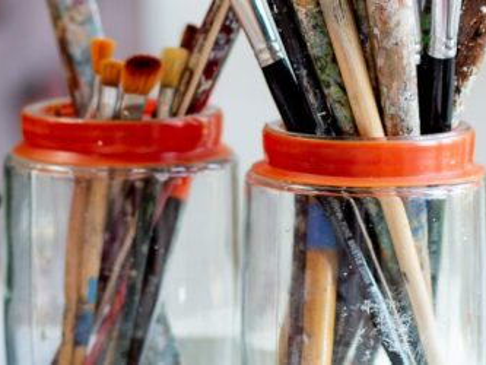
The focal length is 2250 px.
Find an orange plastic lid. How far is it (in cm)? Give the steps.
Pixel: (369, 159)
Opposite edges: (259, 162), (483, 168)
Span in pixels = sqrt((483 - 259)^2 + (168 - 162)^2) = 224 px
True span: about 8.7 cm
Distance = focal length * true span / span in pixels = 2250 * 8.7 / 224 = 87.4 cm
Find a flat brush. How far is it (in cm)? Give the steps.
Pixel: (98, 62)
Opposite edges: (92, 117), (102, 37)
Span in pixels = sqrt((102 - 92)^2 + (117 - 37)^2) = 81 px
True span: about 3.5 cm
Distance = focal length * true span / span in pixels = 2250 * 3.5 / 81 = 97.2 cm
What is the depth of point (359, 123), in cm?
87.0
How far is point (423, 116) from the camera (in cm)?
88.1
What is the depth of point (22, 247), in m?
1.00
